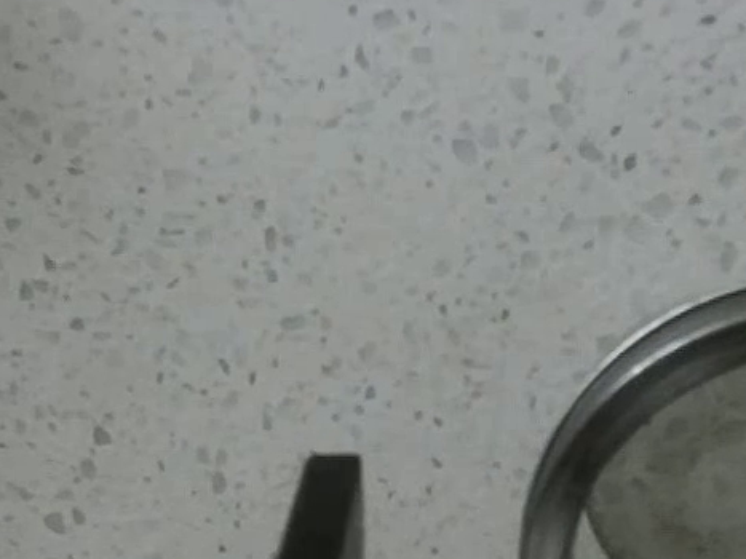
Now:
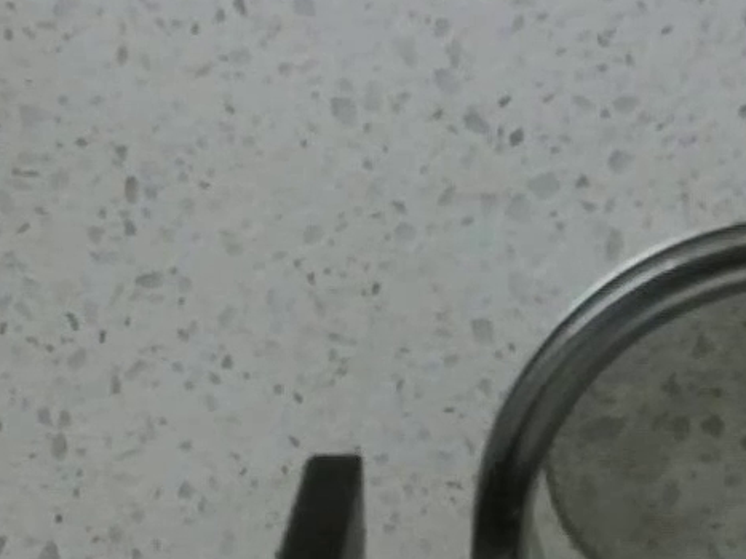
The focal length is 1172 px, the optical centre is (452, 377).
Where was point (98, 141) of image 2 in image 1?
[237, 197]
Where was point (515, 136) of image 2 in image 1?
[628, 162]
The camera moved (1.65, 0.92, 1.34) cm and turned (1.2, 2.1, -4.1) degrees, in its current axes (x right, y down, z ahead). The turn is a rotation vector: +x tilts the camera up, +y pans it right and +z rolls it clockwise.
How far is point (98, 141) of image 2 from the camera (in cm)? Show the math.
Match in image 1: (237, 197)
Lens distortion: small
With the camera's turn undone = (237, 197) rotated by (-1.2, -2.1, 4.1) degrees = (206, 204)
Parallax in x = 206 - 98 = 108 px
Pixels from centre = 206 - 452 = -246 px
Depth = (focal length · move right - pixels from centre · move ahead) / parallax = (1172 · 1.65 - (-246) · 1.34) / 108 = (1933.8 - (-329.64)) / 108 = 2263.44 / 108 = 21.0 cm
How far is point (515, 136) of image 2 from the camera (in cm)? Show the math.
Match in image 1: (628, 162)
Lens distortion: small
With the camera's turn undone = (628, 162) rotated by (-1.2, -2.1, 4.1) degrees = (598, 200)
Parallax in x = 598 - 515 = 83 px
Pixels from centre = 598 - 452 = 146 px
Depth = (focal length · move right - pixels from centre · move ahead) / parallax = (1172 · 1.65 - 146 · 1.34) / 83 = (1933.8 - 195.64) / 83 = 1738.16 / 83 = 20.9 cm
